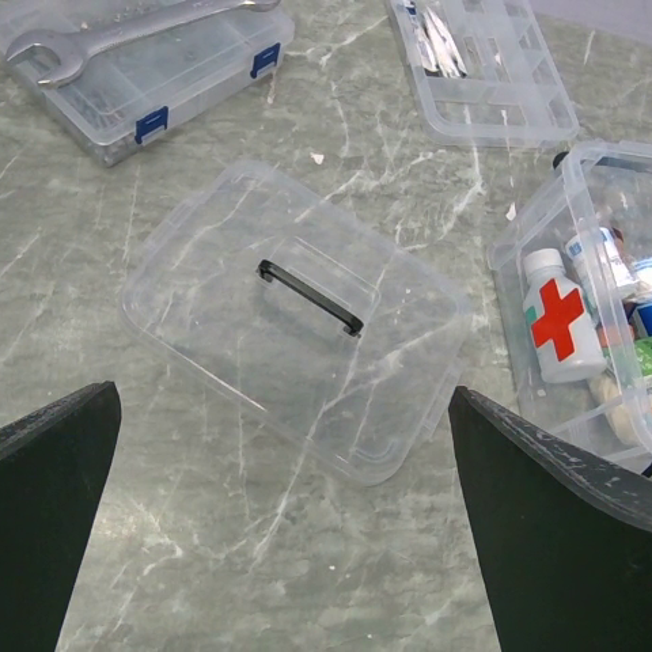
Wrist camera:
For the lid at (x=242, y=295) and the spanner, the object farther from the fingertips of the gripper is the spanner.
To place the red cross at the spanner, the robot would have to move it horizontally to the left in the image.
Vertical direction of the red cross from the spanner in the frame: down
